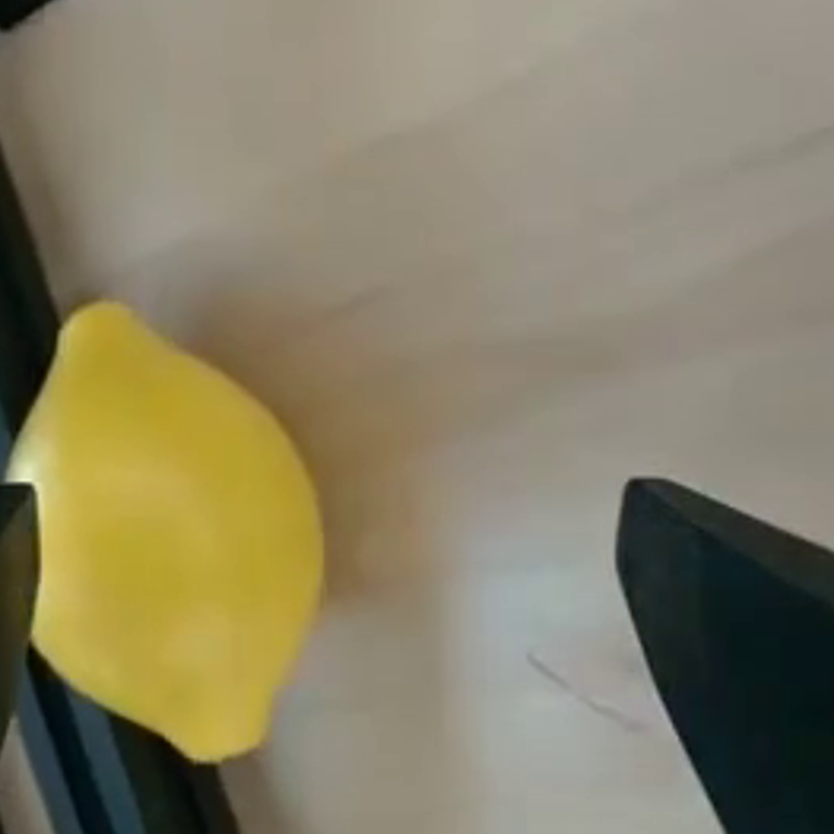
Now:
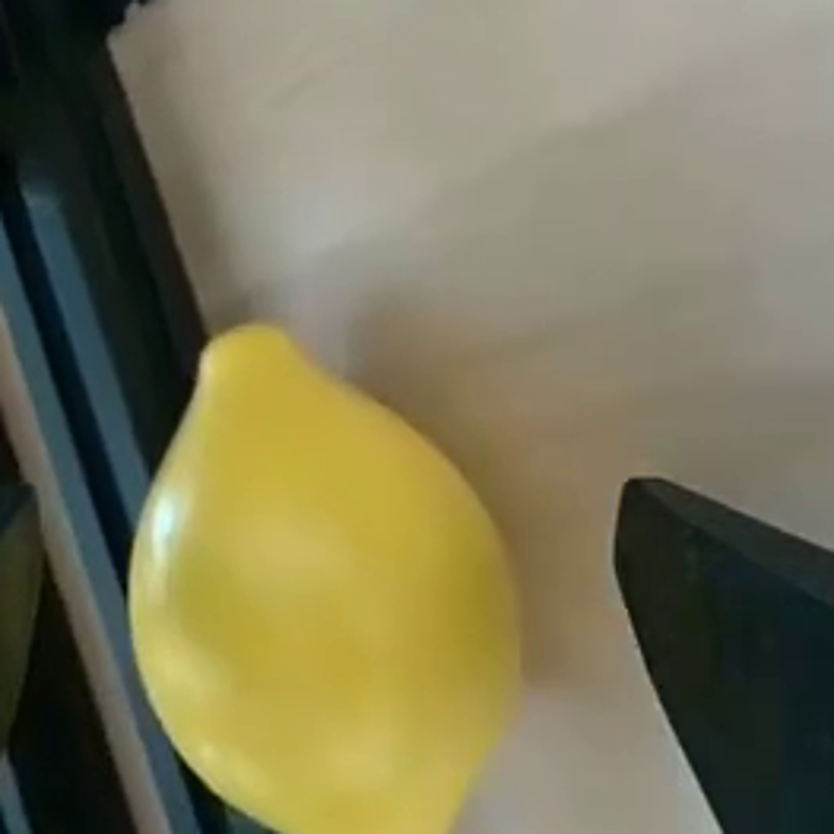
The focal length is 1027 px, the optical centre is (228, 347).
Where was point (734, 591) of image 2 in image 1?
on the gripper
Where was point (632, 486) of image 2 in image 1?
on the gripper
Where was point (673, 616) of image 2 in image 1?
on the gripper
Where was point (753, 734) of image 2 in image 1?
on the gripper
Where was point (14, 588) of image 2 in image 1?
on the gripper
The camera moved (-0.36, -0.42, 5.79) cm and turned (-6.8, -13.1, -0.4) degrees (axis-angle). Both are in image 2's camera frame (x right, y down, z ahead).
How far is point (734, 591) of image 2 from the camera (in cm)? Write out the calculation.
In image 1: it moves with the camera, so can't triangulate
Depth ≈ 8.3 cm
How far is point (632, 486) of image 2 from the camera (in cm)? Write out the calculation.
In image 1: it moves with the camera, so can't triangulate
Depth ≈ 10.1 cm
